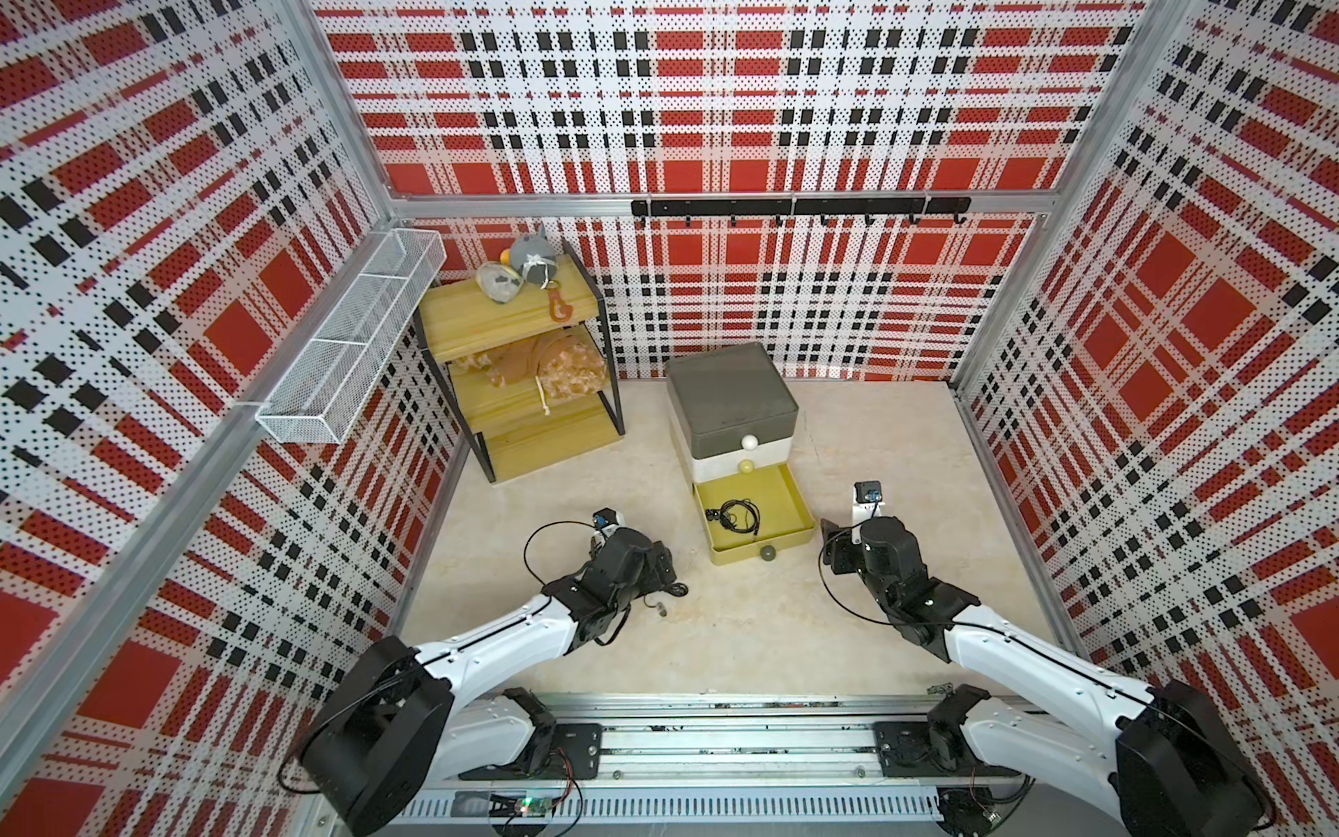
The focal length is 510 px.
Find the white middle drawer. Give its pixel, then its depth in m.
(777, 453), 0.941 m
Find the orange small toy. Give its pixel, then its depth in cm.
(561, 311), 87.2 cm
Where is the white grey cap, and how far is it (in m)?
(501, 281), 0.849 m
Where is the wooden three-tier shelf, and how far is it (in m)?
(528, 381), 0.967 m
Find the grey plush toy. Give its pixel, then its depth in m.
(534, 255), 0.873 m
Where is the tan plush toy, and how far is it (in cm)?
(568, 363), 90.0 cm
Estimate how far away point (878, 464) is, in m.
1.082
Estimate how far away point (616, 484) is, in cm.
107.6
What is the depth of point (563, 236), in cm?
98.4
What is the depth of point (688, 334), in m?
1.198
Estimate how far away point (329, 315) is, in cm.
73.8
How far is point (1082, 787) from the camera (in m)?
0.499
